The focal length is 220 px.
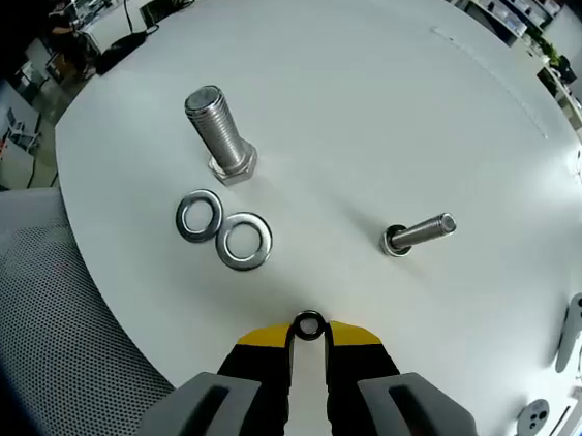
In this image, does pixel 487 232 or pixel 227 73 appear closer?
pixel 487 232

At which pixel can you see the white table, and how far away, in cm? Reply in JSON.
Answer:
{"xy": [386, 104], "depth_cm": 15.8}

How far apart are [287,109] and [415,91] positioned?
13.1 cm

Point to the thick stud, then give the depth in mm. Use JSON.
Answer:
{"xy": [218, 135], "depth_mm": 100}

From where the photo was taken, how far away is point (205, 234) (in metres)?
0.133

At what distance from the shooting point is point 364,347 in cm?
7.3

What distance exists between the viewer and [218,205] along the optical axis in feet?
0.453

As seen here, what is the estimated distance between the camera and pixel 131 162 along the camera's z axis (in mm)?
152

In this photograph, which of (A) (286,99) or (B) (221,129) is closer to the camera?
(B) (221,129)

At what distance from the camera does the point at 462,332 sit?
112mm

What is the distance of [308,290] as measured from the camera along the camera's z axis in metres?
0.125

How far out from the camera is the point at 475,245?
0.128 metres

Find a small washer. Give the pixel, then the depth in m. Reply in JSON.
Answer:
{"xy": [308, 325], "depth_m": 0.118}

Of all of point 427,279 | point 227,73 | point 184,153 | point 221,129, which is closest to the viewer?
point 221,129

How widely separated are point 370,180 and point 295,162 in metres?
0.053

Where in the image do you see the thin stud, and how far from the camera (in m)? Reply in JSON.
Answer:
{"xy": [420, 231], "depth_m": 0.089}

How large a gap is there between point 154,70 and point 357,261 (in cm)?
30.7

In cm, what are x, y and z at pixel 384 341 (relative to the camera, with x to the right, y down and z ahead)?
(5.9, 7.9, 11.5)

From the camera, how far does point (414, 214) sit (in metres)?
0.135

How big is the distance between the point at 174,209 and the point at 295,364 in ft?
0.432

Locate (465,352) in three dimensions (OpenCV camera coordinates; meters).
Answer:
(0.140, 0.108, 0.107)
